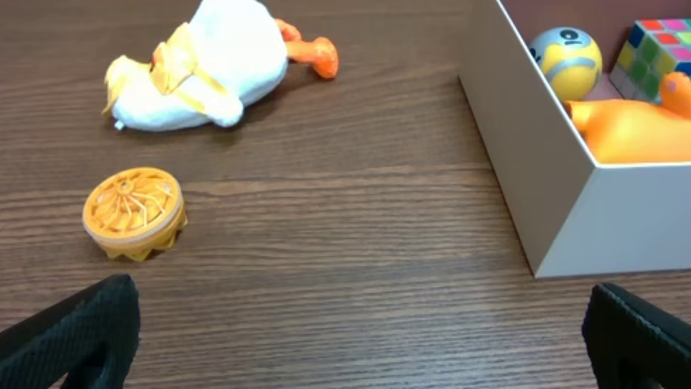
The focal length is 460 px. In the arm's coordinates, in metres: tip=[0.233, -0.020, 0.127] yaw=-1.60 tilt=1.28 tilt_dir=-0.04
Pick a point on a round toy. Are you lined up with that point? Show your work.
Round toy: pixel (133, 214)
Where the gripper would land, going straight down: below the picture
Offset right in the picture ~ -0.120 m
Offset up in the picture ~ 0.107 m
Picture right, in the arm's axes = (cos(yaw), sin(yaw)) = (cos(-1.60), sin(-1.60)) = (-0.029, -1.000)
Picture up, in the arm's axes = (-sin(yaw), cos(yaw)) = (1.000, -0.029)
Move = offset right * picture right + offset up * picture up = -0.120 * (-0.029, -1.000) + 0.107 * (1.000, -0.029) = (0.110, 0.117) m
Goal = tip + move = (0.233, -0.020) + (0.110, 0.117) = (0.343, 0.097) m
Length of the move = sqrt(0.110**2 + 0.117**2) = 0.161 m
Lined up (within 0.02 m)? 0.161 >= 0.02, so no
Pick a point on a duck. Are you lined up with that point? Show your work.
Duck: pixel (201, 61)
Where the gripper would land, going straight down: below the picture
Offset right in the picture ~ -0.104 m
Offset up in the picture ~ 0.208 m
Picture right, in the arm's axes = (cos(yaw), sin(yaw)) = (cos(-1.60), sin(-1.60)) = (-0.029, -1.000)
Picture up, in the arm's axes = (-sin(yaw), cos(yaw)) = (1.000, -0.029)
Move = offset right * picture right + offset up * picture up = -0.104 * (-0.029, -1.000) + 0.208 * (1.000, -0.029) = (0.211, 0.098) m
Goal = tip + move = (0.233, -0.020) + (0.211, 0.098) = (0.444, 0.078) m
Length of the move = sqrt(0.211**2 + 0.098**2) = 0.233 m
Lined up (within 0.02 m)? 0.233 >= 0.02, so no
